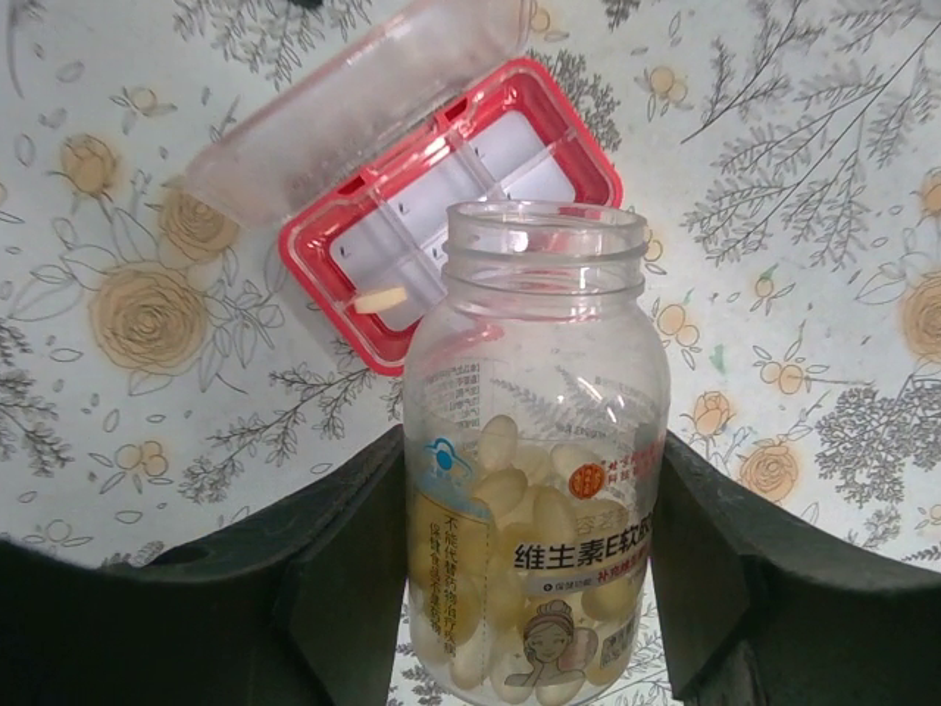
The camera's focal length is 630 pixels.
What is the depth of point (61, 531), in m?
0.230
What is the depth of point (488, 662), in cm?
11.1
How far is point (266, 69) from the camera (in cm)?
22.4
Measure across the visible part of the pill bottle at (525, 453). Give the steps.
Real span ≈ 4.5 cm
Edges: (406, 453), (660, 453)
Span in pixels = 660 - 406 = 254 px
